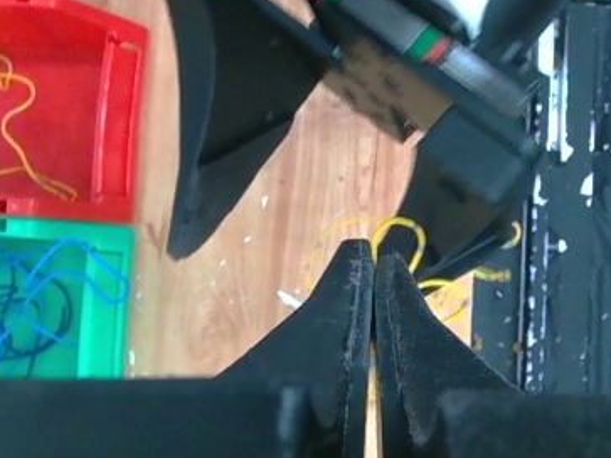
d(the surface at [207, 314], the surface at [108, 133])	126 millimeters
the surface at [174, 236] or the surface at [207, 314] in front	The surface at [174, 236]
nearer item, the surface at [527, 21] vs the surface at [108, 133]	The surface at [527, 21]
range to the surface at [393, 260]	133 millimeters
